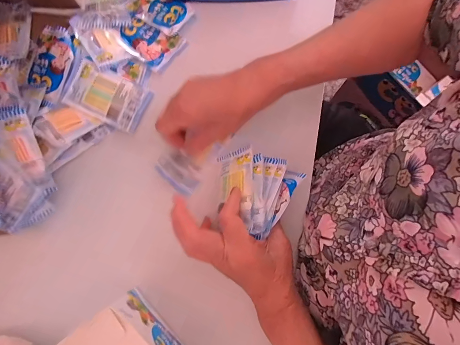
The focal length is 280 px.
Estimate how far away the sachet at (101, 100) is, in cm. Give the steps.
Endpoints: (72, 80), (142, 115)
Physical span ≈ 10.4 cm
Span in pixels = √((142 - 72)² + (115 - 80)²) = 78 px
Distance = focal length · physical span / span in pixels = 280 · 10.4 / 78 = 37.3 cm
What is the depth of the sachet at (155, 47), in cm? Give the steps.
Endpoints: (120, 27), (168, 62)
Physical span ≈ 8.3 cm
Span in pixels = √((168 - 120)² + (62 - 27)²) = 59 px
Distance = focal length · physical span / span in pixels = 280 · 8.3 / 59 = 39.4 cm
